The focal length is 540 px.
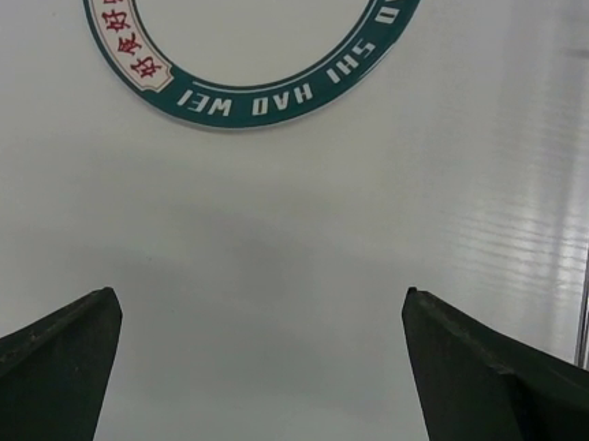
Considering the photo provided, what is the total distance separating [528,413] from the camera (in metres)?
0.076

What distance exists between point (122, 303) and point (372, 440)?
0.146 meters

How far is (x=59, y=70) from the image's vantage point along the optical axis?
298mm

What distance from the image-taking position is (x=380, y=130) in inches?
10.13

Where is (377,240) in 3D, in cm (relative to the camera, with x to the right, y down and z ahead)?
(3.9, 1.0, 25.6)

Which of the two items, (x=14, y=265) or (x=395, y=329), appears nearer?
(x=395, y=329)

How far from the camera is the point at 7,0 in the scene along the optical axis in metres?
0.307

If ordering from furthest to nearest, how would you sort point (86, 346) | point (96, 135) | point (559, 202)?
1. point (96, 135)
2. point (559, 202)
3. point (86, 346)

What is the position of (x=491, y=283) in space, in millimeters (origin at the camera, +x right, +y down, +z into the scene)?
(89, 29, 244)

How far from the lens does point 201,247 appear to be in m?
0.275

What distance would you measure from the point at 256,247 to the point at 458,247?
0.318ft

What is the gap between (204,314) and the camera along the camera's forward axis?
0.897 ft

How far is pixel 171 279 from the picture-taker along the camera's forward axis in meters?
0.278

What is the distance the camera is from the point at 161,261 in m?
0.279

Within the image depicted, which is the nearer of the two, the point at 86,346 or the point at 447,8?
the point at 86,346

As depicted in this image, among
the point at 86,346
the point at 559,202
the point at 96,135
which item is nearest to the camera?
the point at 86,346

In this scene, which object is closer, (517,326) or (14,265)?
(517,326)

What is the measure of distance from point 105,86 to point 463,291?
0.214m

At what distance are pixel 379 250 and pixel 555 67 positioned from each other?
113 mm

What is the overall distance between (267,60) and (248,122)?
0.111 ft

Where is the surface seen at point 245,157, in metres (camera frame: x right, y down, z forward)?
(-0.025, -0.032, 0.271)

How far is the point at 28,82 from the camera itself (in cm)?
30.2

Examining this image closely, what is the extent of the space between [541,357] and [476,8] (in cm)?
20.1
